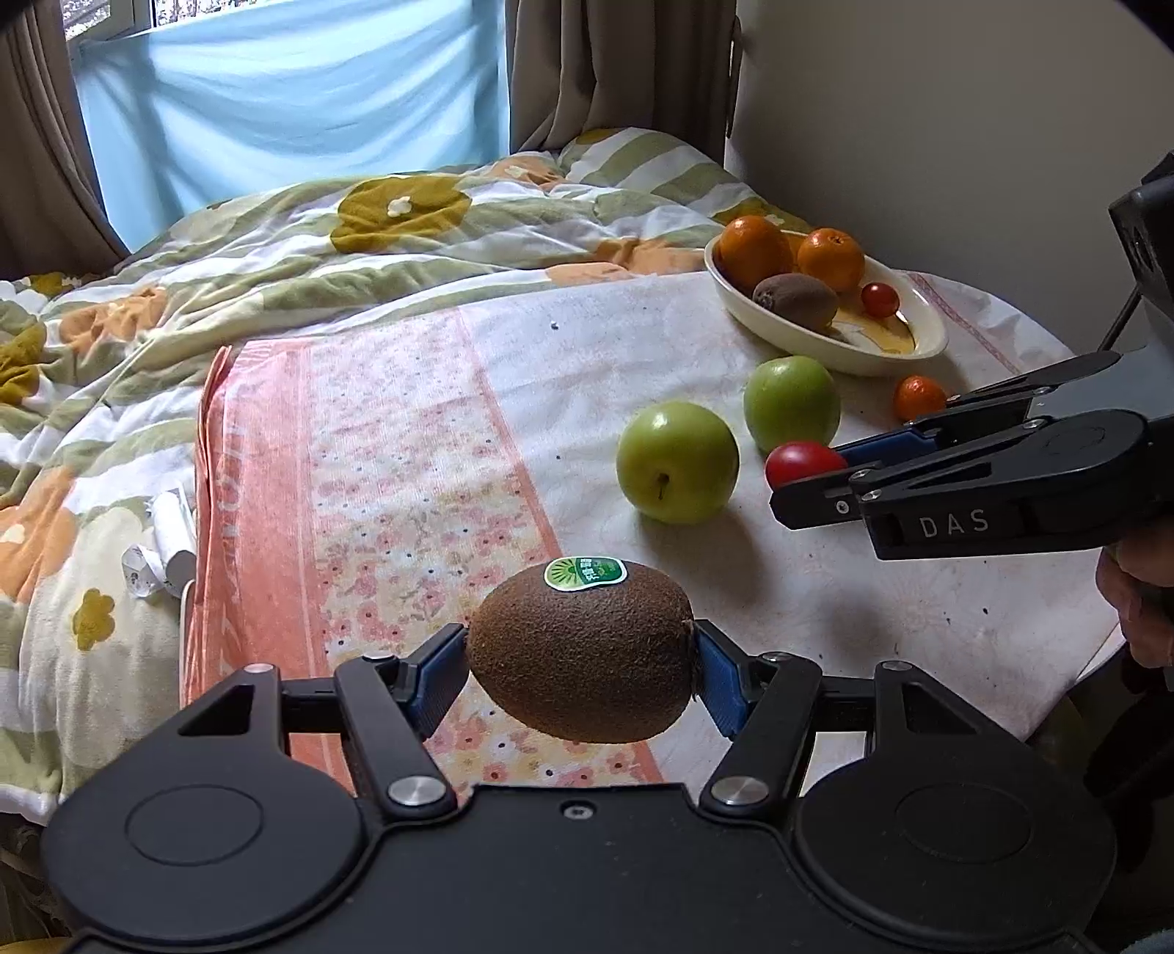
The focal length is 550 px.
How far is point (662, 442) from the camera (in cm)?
22.2
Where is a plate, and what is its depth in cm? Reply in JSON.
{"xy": [862, 359], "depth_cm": 30.5}
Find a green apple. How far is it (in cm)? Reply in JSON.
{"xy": [679, 452], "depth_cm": 22.0}
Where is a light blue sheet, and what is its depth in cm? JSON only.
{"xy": [242, 100], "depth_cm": 90.6}
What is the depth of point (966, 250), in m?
0.780
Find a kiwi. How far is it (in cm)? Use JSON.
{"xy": [596, 664], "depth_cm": 11.9}
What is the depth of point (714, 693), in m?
0.111
